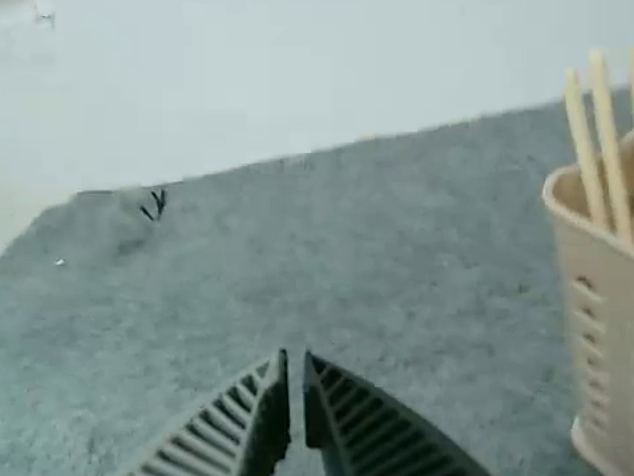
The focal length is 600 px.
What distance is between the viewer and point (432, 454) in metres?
0.092

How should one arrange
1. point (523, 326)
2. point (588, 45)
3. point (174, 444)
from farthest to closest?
point (588, 45)
point (523, 326)
point (174, 444)

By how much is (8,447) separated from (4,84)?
0.348 metres

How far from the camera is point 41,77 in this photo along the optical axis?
55.3 cm

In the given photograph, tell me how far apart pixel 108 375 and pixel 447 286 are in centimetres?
21.2

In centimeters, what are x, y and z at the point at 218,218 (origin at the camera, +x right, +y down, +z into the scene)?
(-7.3, -1.4, 45.4)

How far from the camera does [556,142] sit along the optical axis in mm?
424

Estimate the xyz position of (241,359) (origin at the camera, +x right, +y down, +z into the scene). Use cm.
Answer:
(-4.5, 7.2, 35.6)

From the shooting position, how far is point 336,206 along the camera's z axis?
43.2cm

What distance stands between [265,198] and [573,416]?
26.5 cm

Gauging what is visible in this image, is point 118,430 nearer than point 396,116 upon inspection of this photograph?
Yes

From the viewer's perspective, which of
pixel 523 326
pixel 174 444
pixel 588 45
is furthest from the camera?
pixel 588 45

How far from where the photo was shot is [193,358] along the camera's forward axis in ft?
1.201

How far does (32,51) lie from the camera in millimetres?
536

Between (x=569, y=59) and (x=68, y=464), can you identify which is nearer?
(x=68, y=464)

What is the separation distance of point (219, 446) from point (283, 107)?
46.7 cm

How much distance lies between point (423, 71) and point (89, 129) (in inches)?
12.39

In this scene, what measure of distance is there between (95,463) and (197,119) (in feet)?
1.059

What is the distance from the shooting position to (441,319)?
34.0 centimetres

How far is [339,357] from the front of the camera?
340mm

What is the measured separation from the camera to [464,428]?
29.1 centimetres

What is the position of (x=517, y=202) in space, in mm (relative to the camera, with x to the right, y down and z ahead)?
(130, -23, 390)

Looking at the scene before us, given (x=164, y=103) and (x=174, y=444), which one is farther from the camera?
(x=164, y=103)
